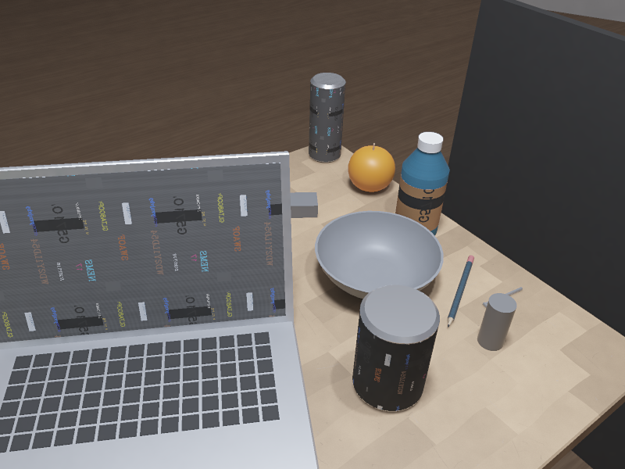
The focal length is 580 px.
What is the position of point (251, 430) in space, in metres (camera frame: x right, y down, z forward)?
(-0.057, 0.184, 0.546)

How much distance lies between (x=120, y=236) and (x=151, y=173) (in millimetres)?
74

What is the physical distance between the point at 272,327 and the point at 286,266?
7.5cm

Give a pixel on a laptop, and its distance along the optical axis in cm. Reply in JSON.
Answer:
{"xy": [150, 316], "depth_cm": 62.4}

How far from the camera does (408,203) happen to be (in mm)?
761

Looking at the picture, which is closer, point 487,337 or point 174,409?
point 174,409

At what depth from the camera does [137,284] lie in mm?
604

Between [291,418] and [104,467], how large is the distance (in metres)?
0.172

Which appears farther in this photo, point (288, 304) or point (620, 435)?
point (620, 435)

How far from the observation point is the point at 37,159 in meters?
2.184

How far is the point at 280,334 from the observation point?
2.099ft

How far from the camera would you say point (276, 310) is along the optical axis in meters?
0.645

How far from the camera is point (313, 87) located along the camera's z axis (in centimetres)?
86.7

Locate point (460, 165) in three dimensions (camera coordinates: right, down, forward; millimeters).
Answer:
(321, -150, 1262)

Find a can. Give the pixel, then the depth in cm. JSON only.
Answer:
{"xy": [326, 116], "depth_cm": 88.5}

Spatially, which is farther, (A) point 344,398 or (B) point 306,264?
(B) point 306,264

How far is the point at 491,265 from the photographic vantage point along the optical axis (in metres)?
0.756

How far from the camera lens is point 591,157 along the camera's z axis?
100.3 centimetres

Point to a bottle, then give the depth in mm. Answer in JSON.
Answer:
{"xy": [423, 182], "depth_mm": 732}

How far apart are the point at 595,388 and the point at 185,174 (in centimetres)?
47.5
